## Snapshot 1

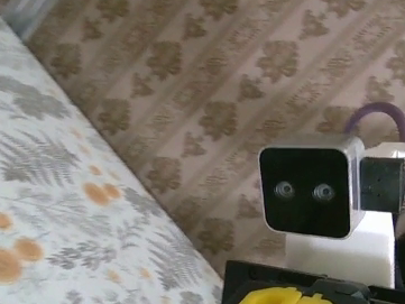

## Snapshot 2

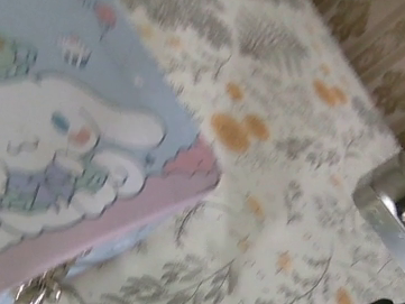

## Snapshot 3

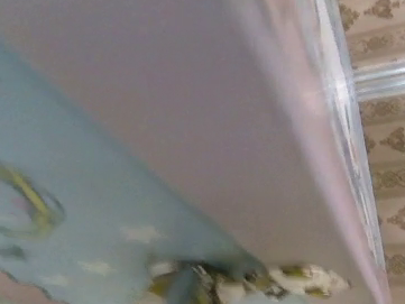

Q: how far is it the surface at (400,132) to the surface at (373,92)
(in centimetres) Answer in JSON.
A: {"estimate_cm": 9.1}
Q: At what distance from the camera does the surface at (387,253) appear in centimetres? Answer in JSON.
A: {"estimate_cm": 63.7}
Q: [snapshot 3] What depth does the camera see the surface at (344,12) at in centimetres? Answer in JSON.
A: {"estimate_cm": 67.6}
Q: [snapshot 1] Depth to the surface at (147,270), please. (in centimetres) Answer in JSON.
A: {"estimate_cm": 54.6}
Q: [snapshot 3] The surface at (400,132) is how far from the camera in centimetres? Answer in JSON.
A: {"estimate_cm": 72.6}
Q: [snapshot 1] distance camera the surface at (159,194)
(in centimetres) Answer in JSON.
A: {"estimate_cm": 77.3}
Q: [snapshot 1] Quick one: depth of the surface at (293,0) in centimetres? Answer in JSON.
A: {"estimate_cm": 69.3}
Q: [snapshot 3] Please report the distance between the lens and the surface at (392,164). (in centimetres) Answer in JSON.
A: {"estimate_cm": 70.5}
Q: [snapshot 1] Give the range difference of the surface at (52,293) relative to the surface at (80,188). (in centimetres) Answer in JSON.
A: {"estimate_cm": -17.6}
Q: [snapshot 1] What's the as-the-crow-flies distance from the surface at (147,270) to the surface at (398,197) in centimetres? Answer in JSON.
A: {"estimate_cm": 41.8}
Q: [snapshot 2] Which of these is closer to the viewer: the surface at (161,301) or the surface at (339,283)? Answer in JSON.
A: {"estimate": "surface at (161,301)"}
